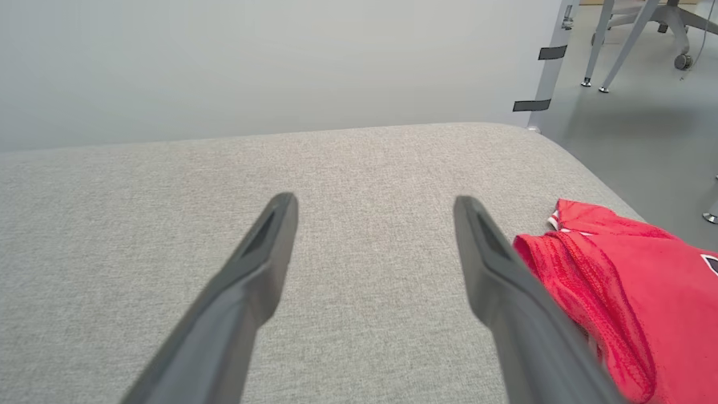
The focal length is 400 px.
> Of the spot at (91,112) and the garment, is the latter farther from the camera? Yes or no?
No.
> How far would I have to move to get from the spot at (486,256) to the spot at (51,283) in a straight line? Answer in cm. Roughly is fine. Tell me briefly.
~29 centimeters
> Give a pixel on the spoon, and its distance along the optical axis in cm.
I don't see a spoon.
